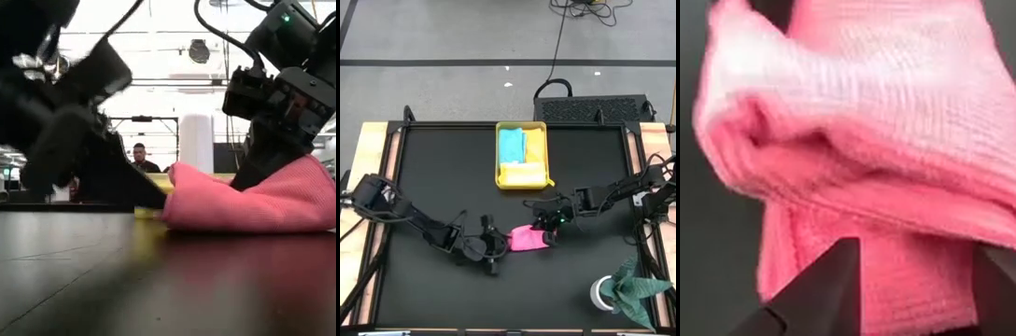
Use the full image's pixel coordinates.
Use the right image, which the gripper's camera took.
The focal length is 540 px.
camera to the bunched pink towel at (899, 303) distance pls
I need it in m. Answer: Roughly 0.117 m
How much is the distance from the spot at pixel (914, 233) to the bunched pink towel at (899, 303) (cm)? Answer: Roughly 1.6 cm
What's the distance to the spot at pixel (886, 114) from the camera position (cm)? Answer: Roughly 11.7 cm
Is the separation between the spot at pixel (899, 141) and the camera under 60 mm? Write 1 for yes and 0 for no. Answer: 0
